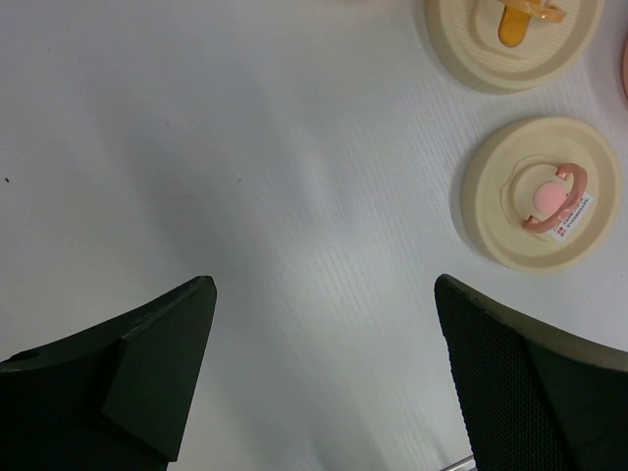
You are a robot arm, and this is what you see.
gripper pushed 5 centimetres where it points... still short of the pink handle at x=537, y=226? Yes.
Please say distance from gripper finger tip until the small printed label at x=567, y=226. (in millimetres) ~228 millimetres.
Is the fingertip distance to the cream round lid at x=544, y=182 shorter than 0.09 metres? No.
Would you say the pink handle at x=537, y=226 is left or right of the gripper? Right.
